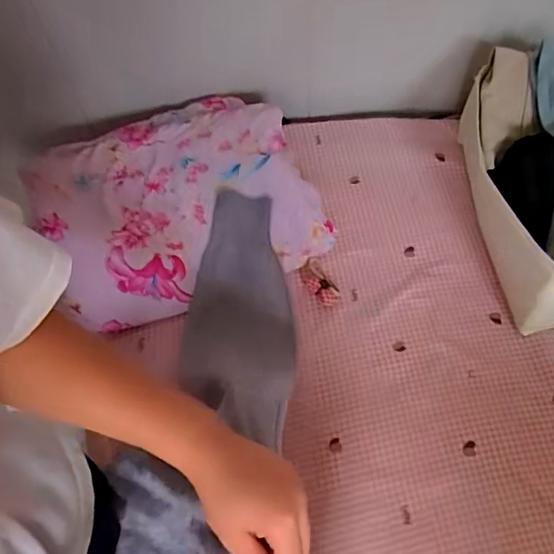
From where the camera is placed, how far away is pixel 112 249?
30.16 inches

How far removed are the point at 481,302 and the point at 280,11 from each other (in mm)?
519

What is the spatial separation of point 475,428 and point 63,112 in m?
0.771

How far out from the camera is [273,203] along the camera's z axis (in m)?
0.784

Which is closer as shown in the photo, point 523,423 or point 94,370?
point 94,370

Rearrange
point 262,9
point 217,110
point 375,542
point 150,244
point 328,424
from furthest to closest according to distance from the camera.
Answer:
point 217,110, point 150,244, point 328,424, point 375,542, point 262,9

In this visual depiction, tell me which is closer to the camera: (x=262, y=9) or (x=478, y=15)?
(x=262, y=9)

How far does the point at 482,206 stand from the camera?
0.742 meters

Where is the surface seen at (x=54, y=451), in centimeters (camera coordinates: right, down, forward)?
(-20.0, 15.8, 49.4)

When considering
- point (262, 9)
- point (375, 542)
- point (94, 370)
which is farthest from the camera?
point (375, 542)

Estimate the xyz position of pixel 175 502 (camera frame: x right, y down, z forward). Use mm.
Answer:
(-119, 268, 635)

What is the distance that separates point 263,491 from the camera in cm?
35.9

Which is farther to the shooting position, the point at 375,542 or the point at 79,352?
the point at 375,542

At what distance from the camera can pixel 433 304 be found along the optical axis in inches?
30.69

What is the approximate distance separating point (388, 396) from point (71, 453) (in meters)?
0.403

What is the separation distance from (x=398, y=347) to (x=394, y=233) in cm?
20.6

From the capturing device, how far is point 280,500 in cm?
35.3

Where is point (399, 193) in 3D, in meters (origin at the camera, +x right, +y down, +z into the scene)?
(0.206, -0.140, 0.866)

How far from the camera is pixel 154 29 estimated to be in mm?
585

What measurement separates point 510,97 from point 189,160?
1.697ft

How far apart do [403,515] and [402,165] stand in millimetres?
546

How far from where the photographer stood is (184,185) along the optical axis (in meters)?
0.784

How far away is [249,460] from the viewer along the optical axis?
0.381 m
